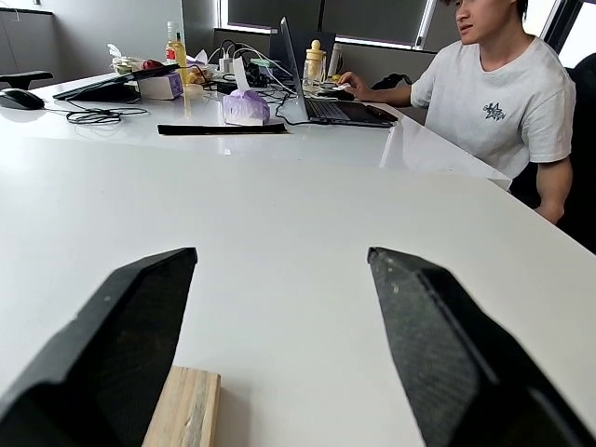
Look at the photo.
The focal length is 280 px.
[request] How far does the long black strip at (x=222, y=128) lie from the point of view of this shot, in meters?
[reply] It's 0.596 m away.
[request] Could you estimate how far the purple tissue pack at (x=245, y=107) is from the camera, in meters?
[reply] It's about 0.633 m away.
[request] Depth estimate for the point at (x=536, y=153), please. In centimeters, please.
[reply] It's about 73.0 cm away.
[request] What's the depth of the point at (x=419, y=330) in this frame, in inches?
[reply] Close to 2.7 in.
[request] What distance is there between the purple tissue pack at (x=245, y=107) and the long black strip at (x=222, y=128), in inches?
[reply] approx 3.3 in
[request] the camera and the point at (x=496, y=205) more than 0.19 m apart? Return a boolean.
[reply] True
